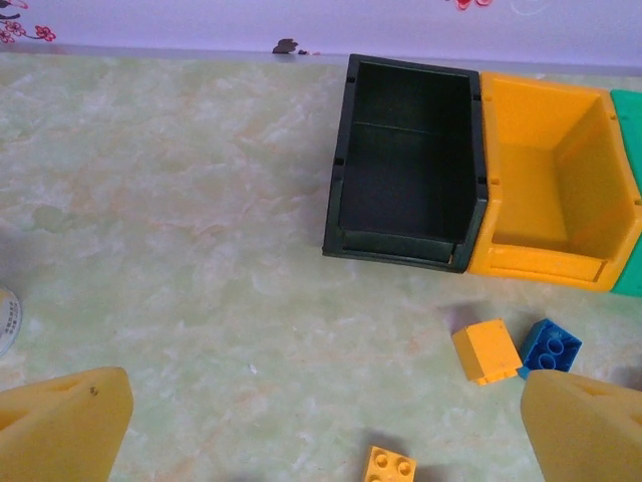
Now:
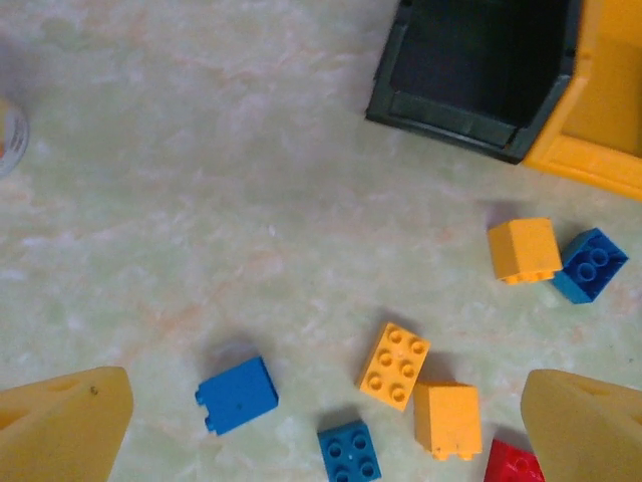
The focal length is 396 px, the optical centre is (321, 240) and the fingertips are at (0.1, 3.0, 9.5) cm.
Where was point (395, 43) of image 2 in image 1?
[336, 193]
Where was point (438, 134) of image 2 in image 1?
[389, 258]
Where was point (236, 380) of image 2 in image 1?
out of view
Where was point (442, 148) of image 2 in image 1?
[396, 267]
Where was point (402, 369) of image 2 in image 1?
out of view
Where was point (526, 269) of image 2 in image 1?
[490, 371]
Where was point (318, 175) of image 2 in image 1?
[289, 309]
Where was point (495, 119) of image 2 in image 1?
[435, 240]
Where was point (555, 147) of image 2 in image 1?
[491, 254]
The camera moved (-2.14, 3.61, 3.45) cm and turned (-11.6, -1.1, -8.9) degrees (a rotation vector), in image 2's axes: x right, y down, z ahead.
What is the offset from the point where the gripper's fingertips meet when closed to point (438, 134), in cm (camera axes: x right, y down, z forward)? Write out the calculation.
In image 1: (389, 258)
Lens distortion: small
With the camera's turn undone = (389, 258) rotated by (11.6, 1.1, 8.9) degrees = (400, 189)
Disparity in y = 189 − 134 = 55 px
Pixels from centre = 189 − 240 = -51 px
Depth = (focal length × move down − pixels from centre × move ahead) / disparity = (396 × 3.61 − (-51) × 3.45) / 55 = (1429.56 − (-175.95)) / 55 = 1605.51 / 55 = 29.2 cm
Right of the camera ≈ 8.8 cm
Down from the camera ≈ -7.9 cm
Offset = (right, down, depth) − fingertips = (8.8, -7.9, 29.2) − (0.1, 3.0, 9.5) = (8.7, -10.9, 19.7) cm
Would the fingertips close on that exact spot? no
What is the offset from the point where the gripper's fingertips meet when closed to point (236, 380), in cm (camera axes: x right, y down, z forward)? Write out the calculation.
In image 1: out of view, so can't triangulate
Estimated depth ≈ 23.4 cm
Right of the camera = (x − centre x) × depth / focal length = (236 − 321) × 23.4 / 396 = -5.0 cm
Down from the camera = (y − centre y) × depth / focal length = (380 − 240) × 23.4 / 396 = 8.3 cm
Offset = (right, down, depth) − fingertips = (-5.0, 8.3, 23.4) − (0.1, 3.0, 9.5) = (-5.1, 5.3, 13.9) cm
Would the fingertips close on that exact spot? no
